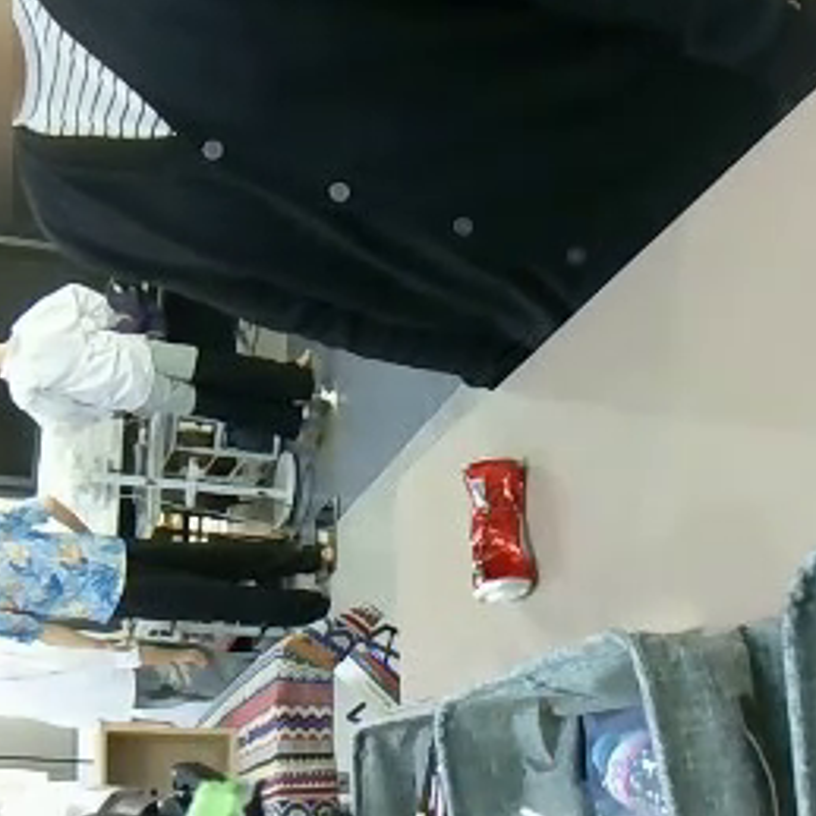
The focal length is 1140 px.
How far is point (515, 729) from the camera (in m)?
0.846
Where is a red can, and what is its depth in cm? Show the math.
Position in the image: (502, 562)
Opposite edges: (495, 460), (507, 601)
Size in the image = sqrt((507 - 495)^2 + (601 - 460)^2) = 142 px
Actual size ≈ 12.4 cm
Distance = focal length * actual size / size in the image = 1140 * 12.4 / 142 = 99.5 cm
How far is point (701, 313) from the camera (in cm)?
77.3
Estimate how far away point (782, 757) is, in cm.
61.4
